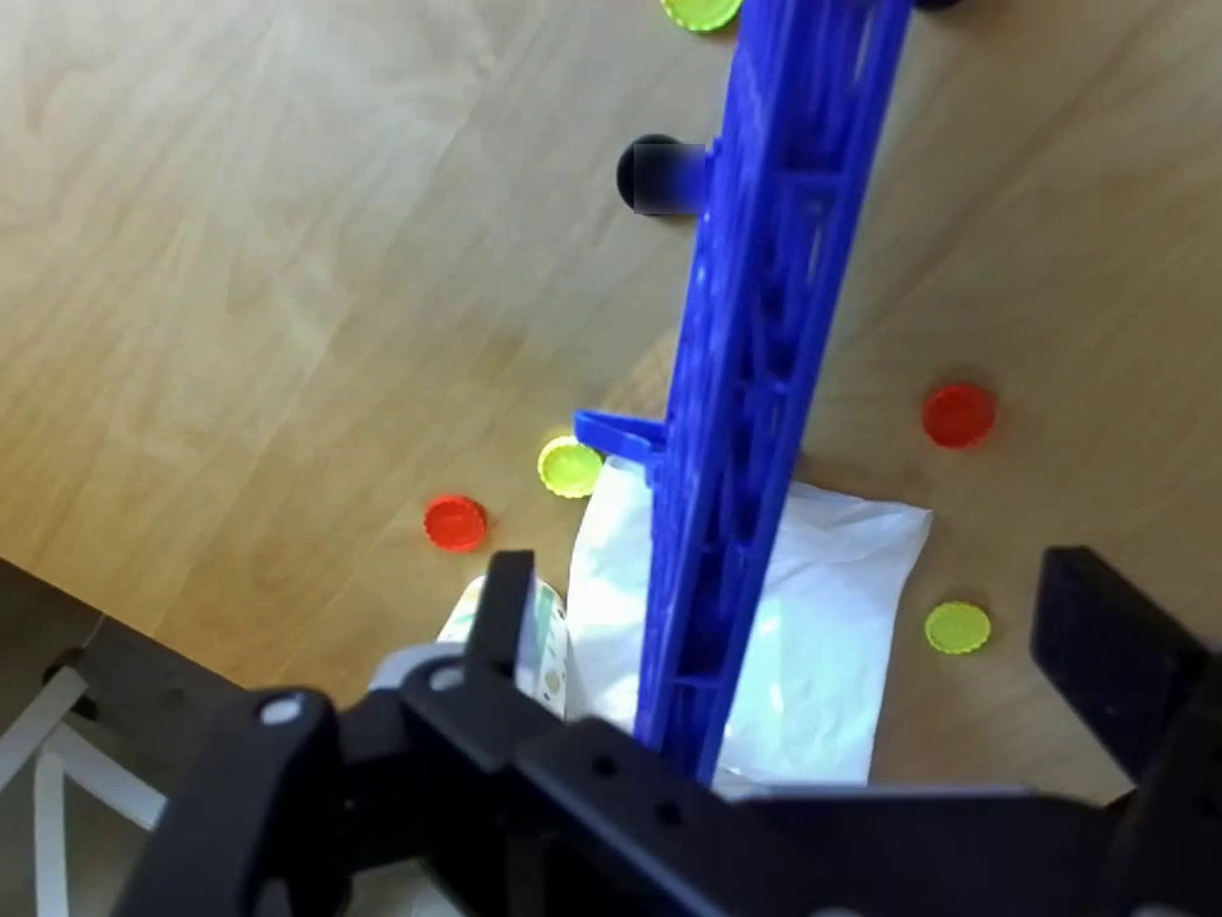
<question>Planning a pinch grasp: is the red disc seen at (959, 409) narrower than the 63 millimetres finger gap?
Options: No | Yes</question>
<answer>Yes</answer>
